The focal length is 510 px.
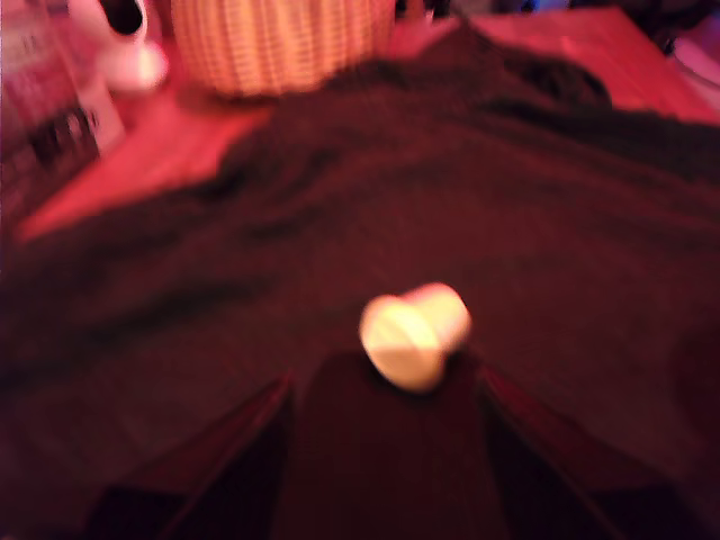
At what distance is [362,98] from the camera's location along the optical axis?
35.7cm

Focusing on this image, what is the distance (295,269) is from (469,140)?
14.0 cm

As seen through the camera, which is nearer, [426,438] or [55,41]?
[426,438]

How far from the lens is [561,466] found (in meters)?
0.081

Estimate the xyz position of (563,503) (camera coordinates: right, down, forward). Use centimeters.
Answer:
(3.1, 3.6, 8.0)

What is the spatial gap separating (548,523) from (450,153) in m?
0.256

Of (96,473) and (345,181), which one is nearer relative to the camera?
(96,473)

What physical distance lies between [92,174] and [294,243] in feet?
0.753

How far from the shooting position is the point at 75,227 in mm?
290

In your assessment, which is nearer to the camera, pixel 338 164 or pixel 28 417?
pixel 28 417

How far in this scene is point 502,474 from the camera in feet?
0.354

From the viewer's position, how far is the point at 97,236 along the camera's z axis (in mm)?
287

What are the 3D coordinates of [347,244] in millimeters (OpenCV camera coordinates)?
(-9, -17, 281)

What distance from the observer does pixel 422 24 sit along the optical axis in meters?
0.649

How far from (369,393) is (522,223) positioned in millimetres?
136

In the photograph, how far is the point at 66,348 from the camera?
0.799 feet

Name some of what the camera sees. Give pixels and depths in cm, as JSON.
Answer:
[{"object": "plastic bottle", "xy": [51, 101], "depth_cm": 37.9}, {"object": "single coffee capsule", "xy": [413, 333], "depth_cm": 20.2}, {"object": "wicker basket", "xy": [282, 46], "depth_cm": 46.0}]

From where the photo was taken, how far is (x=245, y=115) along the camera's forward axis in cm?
48.0
